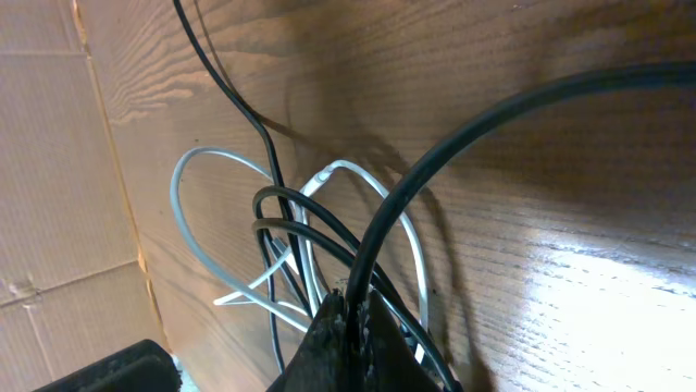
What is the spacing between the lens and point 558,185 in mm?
98

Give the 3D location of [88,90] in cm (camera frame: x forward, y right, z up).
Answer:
(61.4, -45.0, 18.2)

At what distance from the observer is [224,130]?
0.844 feet

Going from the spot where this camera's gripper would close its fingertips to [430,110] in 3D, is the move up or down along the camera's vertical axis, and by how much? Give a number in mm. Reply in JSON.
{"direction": "up", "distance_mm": 64}

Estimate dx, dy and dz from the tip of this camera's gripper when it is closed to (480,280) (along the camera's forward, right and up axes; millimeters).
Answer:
(30, 48, 4)

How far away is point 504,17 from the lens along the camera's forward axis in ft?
0.322

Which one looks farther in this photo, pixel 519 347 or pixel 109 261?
pixel 109 261

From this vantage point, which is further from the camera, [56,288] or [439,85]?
[56,288]

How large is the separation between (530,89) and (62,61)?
751mm

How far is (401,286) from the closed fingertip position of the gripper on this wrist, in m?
0.067

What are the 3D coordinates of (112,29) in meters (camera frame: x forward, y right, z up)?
(0.442, -0.294, 0.208)

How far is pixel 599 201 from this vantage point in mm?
92

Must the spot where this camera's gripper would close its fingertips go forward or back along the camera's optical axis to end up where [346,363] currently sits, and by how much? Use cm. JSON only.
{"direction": "back", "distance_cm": 3.0}

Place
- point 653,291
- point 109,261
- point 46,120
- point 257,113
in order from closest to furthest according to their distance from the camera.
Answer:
point 653,291 < point 257,113 < point 46,120 < point 109,261

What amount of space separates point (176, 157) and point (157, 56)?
9.8 cm

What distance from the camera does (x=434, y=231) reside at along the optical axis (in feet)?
0.444

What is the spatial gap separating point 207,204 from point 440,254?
25.2 cm

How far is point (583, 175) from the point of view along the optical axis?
0.305 ft

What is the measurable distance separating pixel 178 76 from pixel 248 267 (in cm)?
17.4

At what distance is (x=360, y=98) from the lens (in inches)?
5.80

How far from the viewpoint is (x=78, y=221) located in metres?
0.620

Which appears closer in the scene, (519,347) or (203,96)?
(519,347)

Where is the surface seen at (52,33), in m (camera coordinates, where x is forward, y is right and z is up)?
(0.581, -0.486, 0.268)

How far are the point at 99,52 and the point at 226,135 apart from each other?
1.464 ft

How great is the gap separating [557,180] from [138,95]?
45.9cm

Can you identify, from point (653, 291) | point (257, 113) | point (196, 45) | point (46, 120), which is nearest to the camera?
point (653, 291)

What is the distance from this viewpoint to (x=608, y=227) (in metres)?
0.091
